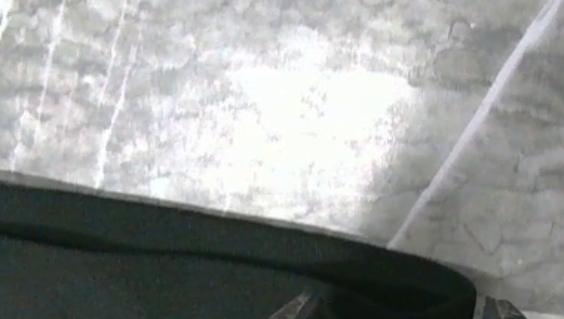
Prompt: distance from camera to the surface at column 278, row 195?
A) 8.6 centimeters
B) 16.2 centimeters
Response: B

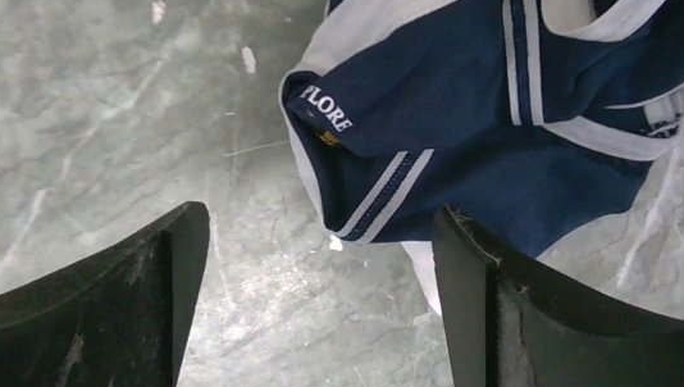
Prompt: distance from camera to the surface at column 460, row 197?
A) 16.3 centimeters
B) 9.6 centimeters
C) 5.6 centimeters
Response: A

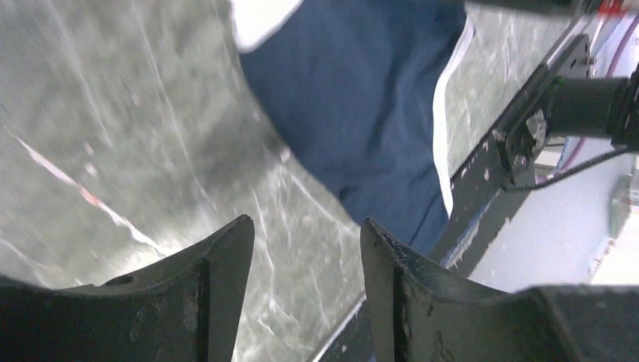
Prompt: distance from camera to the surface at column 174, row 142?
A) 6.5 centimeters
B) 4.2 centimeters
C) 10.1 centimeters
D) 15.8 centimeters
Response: D

